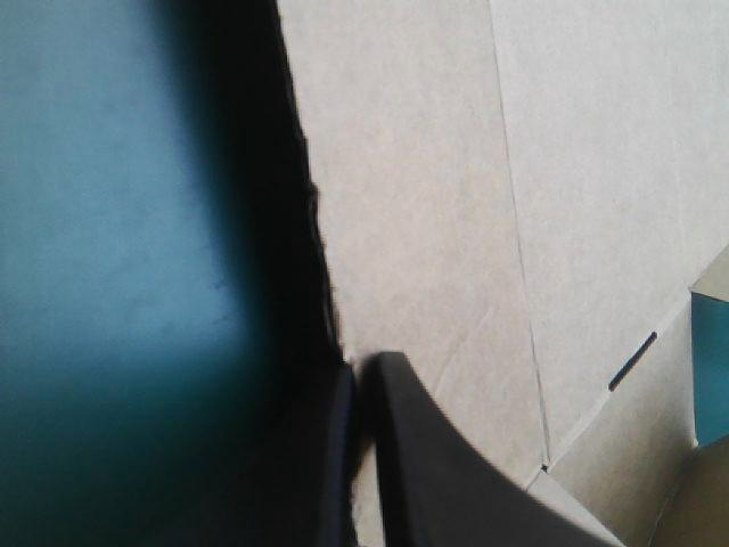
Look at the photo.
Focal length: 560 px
Compute the depth of the spot at pixel (181,30) in camera coordinates. I need it in cm.
Answer: 9.8
What's the depth of the spot at pixel (309,397) in this frame in cm?
Answer: 9.5
What's the camera depth reading for the spot at pixel (91,107) in cm?
Answer: 8.9
distance camera the spot at pixel (116,347)
I need it in cm.
Answer: 9.3
